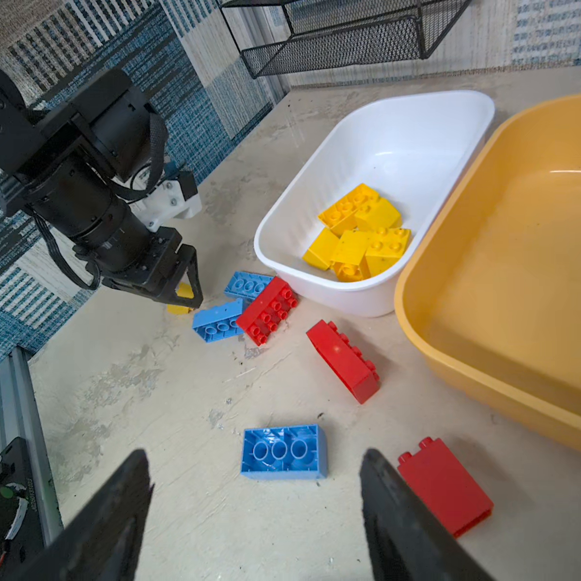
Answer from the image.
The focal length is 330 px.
If the robot turned its wrist camera as little as possible so that the red lego located at [445, 493] ended up dead centre, would it turn right or left?
Options: right | left
Answer:
right
With x counting up from the image's left edge, would assigning the red lego located at [445, 493]'s x to the blue lego located at [283, 453] by mistake give an x that is too large or too small?
Options: too small | too large
Answer:
too large
